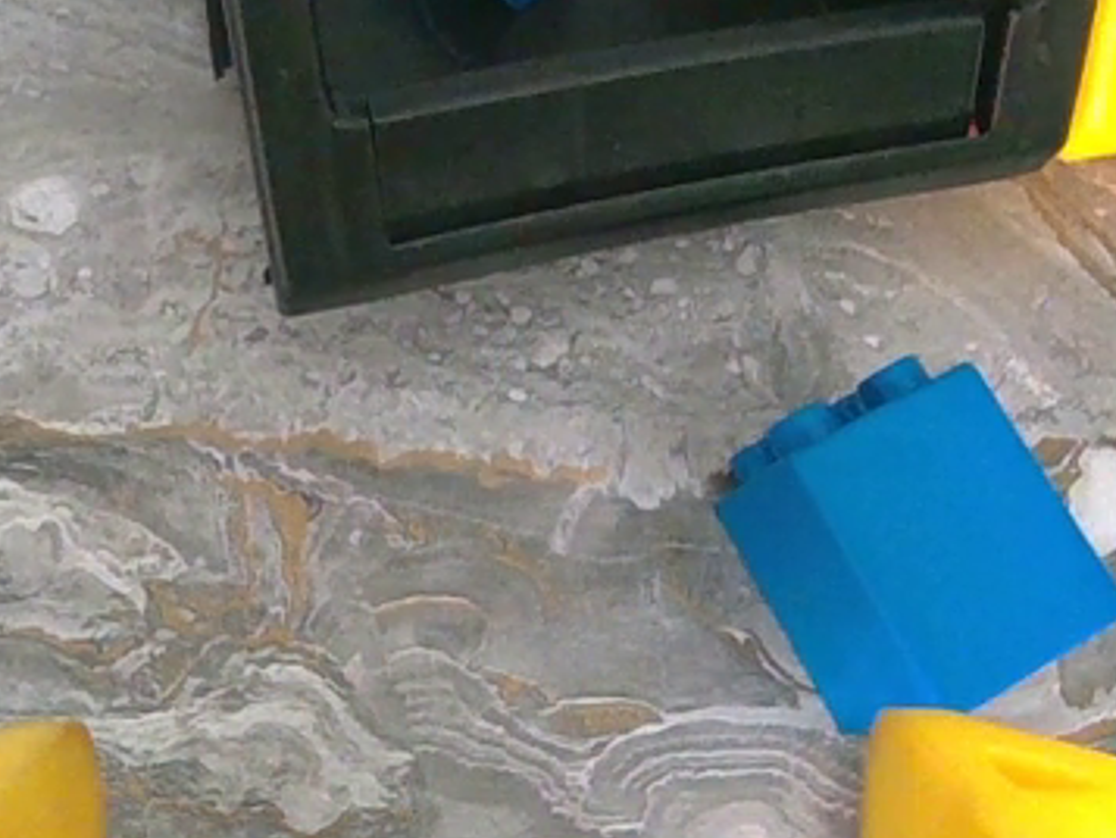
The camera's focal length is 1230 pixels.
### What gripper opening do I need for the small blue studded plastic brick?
around 41 millimeters

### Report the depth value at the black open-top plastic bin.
around 168 millimeters

